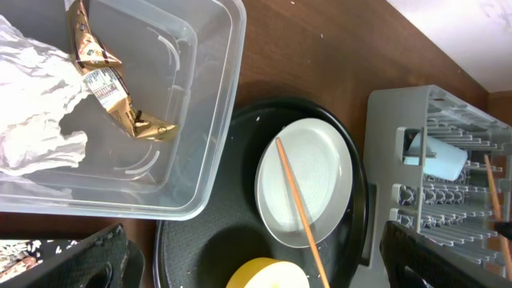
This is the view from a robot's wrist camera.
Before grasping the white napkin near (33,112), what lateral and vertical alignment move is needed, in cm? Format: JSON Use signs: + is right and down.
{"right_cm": -17.1, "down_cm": -0.8}
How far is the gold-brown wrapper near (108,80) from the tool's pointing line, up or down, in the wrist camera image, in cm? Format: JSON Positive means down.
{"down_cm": -2.5}
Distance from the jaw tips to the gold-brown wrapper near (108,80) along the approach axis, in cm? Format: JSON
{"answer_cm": 14.8}
